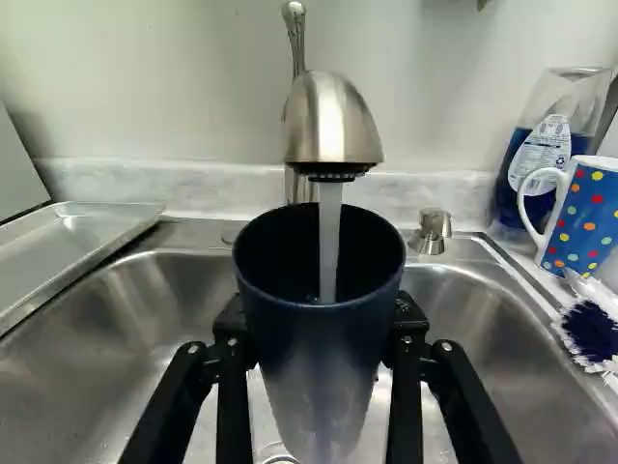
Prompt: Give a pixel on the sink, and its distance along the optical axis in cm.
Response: (126, 310), 32.9 cm

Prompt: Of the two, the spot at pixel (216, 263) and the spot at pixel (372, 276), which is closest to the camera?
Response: the spot at pixel (372, 276)

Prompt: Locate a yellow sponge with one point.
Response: I don't see a yellow sponge.

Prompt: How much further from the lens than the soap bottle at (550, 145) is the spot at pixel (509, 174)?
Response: 4.8 cm

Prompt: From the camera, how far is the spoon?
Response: I don't see a spoon.

